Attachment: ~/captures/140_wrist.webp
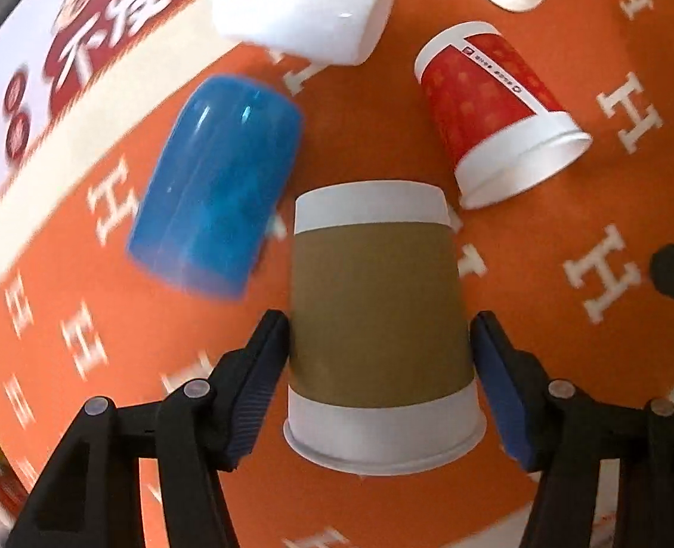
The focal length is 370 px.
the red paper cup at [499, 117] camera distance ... 130mm
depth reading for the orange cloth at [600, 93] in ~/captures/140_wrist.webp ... 174mm
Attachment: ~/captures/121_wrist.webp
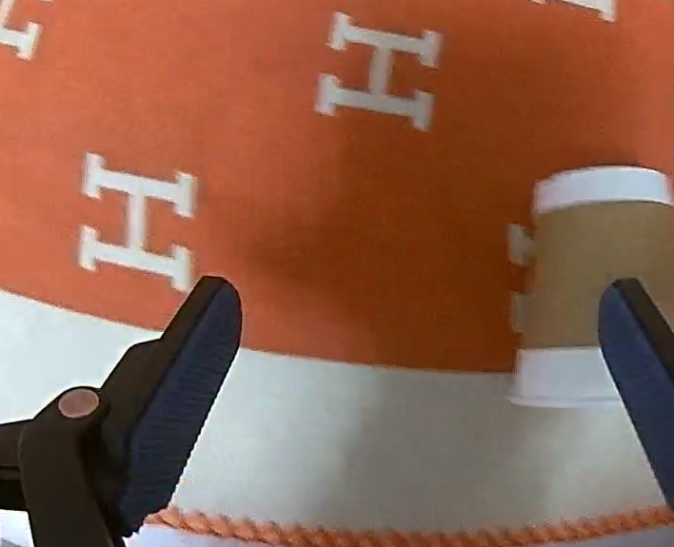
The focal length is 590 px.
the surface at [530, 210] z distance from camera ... 239mm
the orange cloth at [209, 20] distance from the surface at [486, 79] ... 124mm
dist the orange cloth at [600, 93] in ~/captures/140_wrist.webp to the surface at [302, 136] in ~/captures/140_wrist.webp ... 200mm
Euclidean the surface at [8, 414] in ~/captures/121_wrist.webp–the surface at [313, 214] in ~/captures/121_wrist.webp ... 159mm
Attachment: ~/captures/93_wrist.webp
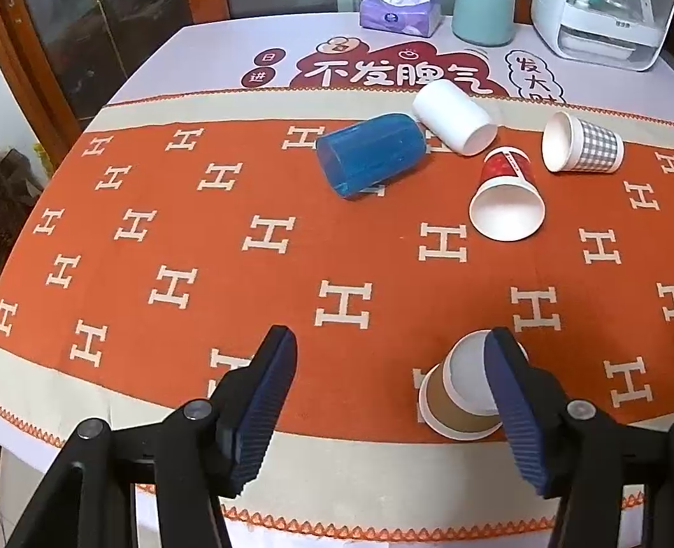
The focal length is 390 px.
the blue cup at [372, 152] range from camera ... 380mm
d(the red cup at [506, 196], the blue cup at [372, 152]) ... 140mm
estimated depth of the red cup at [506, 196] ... 335mm
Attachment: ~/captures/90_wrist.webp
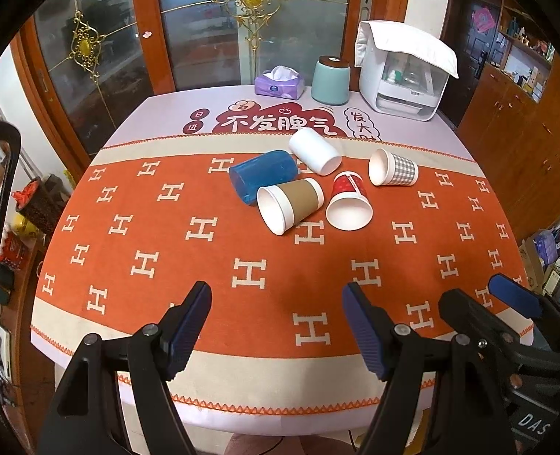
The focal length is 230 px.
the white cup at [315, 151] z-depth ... 397mm
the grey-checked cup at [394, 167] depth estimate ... 368mm
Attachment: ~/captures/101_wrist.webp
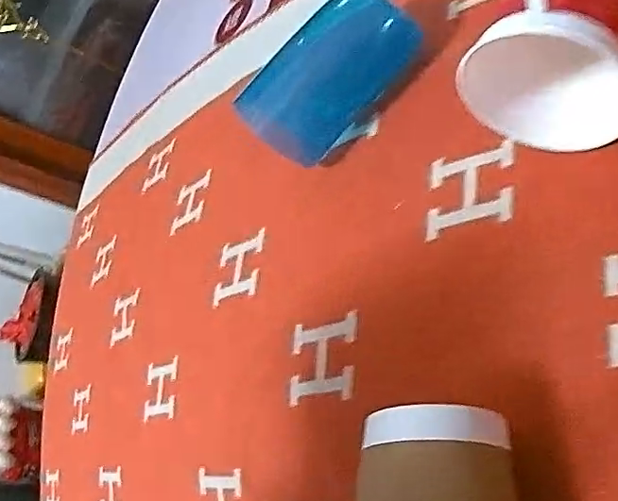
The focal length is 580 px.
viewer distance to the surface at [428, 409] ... 187mm
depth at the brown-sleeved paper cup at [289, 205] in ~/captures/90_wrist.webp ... 314mm
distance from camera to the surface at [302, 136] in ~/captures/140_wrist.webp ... 207mm
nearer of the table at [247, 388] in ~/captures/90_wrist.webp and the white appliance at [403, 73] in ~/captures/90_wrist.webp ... the table
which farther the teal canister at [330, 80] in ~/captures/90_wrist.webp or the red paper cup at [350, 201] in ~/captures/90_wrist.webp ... the teal canister
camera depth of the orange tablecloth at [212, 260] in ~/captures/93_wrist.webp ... 391mm
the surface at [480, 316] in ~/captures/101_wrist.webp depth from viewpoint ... 242mm
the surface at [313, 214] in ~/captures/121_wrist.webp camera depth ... 231mm
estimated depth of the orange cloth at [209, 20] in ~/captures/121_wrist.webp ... 227mm
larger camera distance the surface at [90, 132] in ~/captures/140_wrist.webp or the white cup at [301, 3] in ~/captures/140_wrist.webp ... the surface at [90, 132] in ~/captures/140_wrist.webp
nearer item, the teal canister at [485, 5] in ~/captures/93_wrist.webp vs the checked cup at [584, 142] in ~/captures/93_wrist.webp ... the checked cup
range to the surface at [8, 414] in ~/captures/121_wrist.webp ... 218mm
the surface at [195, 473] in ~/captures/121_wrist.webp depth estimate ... 224mm
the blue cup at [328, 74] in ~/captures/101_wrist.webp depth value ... 318mm
